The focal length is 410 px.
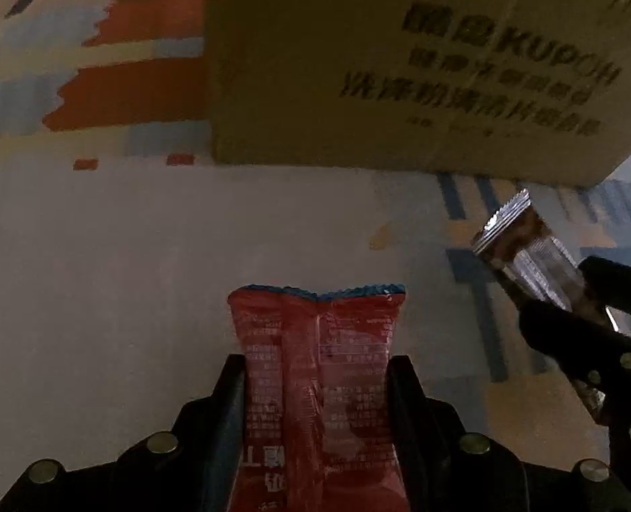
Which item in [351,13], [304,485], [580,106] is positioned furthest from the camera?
[580,106]

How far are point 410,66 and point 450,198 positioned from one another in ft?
0.257

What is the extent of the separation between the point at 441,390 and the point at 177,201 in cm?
13.8

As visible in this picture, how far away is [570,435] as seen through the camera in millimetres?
144

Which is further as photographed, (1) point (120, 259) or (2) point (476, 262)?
(2) point (476, 262)

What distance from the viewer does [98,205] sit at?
171 mm

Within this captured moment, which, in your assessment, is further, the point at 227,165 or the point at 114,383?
the point at 227,165

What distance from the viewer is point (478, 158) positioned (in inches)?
7.55

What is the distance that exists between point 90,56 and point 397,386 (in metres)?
0.273

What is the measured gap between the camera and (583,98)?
149 millimetres

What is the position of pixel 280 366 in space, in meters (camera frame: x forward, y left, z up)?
(0.113, 0.010, -0.031)

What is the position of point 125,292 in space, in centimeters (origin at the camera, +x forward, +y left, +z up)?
(15.3, 7.6, -1.4)

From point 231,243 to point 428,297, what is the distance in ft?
0.281

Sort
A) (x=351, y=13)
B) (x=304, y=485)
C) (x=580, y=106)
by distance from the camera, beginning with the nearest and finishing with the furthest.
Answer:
(x=304, y=485), (x=351, y=13), (x=580, y=106)

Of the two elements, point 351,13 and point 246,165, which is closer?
point 351,13

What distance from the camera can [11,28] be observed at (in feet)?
0.811

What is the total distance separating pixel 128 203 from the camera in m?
0.174

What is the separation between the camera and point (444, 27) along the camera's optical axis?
12.2 cm

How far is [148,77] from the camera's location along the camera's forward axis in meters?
0.219

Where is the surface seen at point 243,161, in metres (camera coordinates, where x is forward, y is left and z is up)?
(0.187, 0.034, 0.044)

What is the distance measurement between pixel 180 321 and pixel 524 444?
0.148 m

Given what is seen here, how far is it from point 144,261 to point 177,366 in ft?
0.155

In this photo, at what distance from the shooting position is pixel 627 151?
0.592 feet
